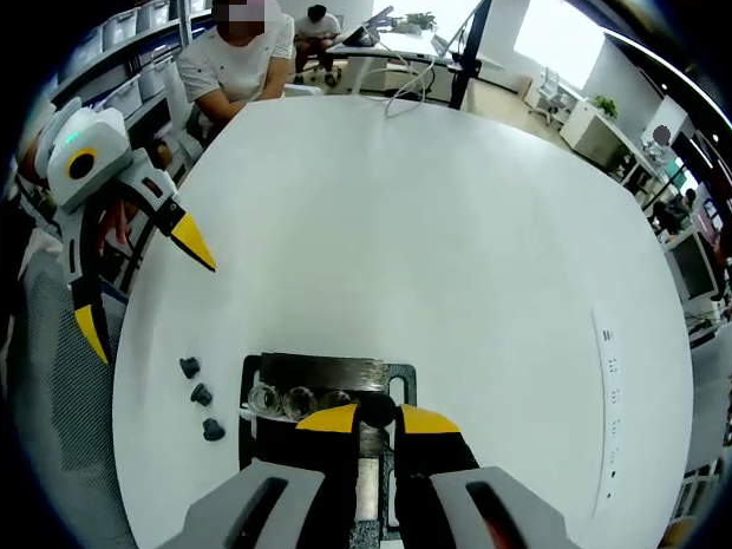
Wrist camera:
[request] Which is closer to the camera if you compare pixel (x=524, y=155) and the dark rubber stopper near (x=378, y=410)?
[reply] It's the dark rubber stopper near (x=378, y=410).
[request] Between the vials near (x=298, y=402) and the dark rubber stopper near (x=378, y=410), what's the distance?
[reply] 0.049 m or so.
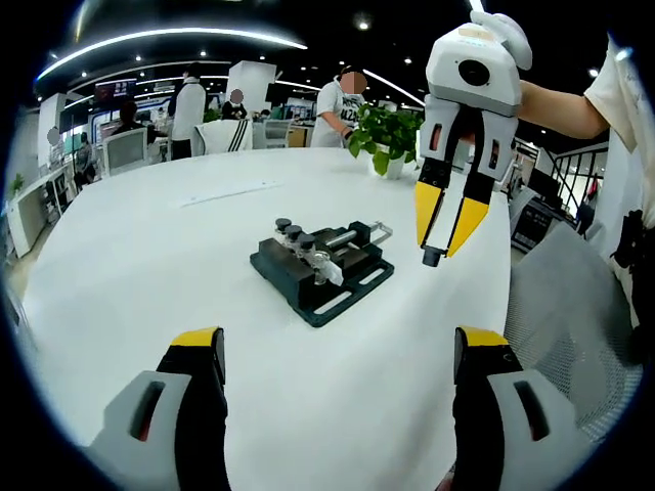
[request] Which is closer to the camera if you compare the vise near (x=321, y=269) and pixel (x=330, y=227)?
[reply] It's the vise near (x=321, y=269).
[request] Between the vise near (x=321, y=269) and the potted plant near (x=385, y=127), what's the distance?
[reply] 0.657 m or so.
